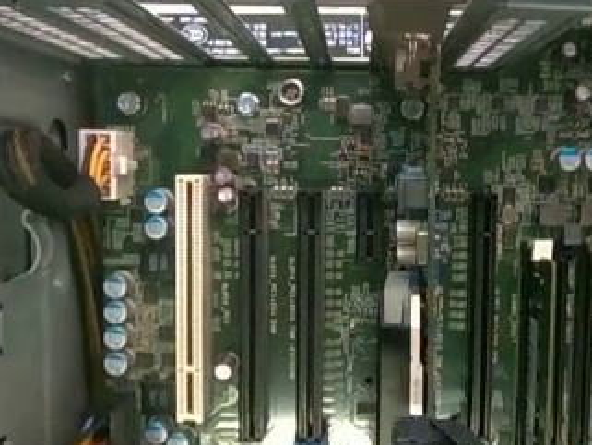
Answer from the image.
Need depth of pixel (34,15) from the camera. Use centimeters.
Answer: The camera is 17.5 cm from pixel (34,15).
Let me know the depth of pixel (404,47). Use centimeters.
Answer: Around 19.8 cm.
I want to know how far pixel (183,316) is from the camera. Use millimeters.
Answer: 251 mm.
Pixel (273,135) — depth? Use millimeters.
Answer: I'd say 257 mm.
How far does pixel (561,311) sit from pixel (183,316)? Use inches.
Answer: Looks like 5.2 in.
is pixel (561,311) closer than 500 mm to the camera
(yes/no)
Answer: yes
